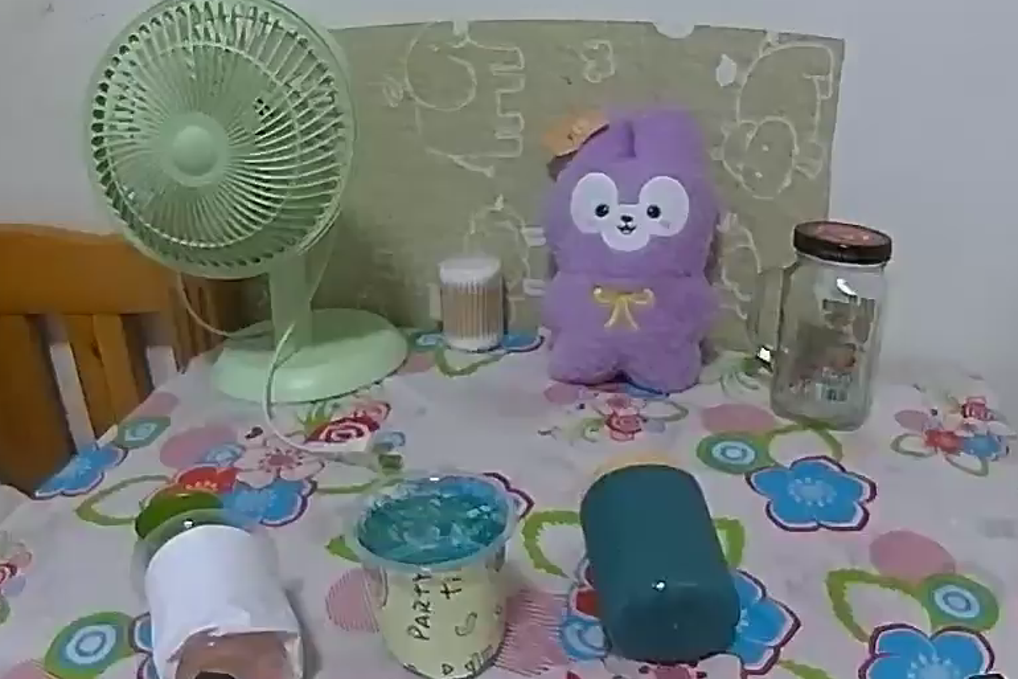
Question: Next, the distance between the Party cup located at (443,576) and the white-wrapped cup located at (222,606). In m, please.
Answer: 0.098 metres

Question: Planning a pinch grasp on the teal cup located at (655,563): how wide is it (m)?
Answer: 0.066 metres

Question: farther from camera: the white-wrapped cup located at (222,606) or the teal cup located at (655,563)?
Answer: the teal cup

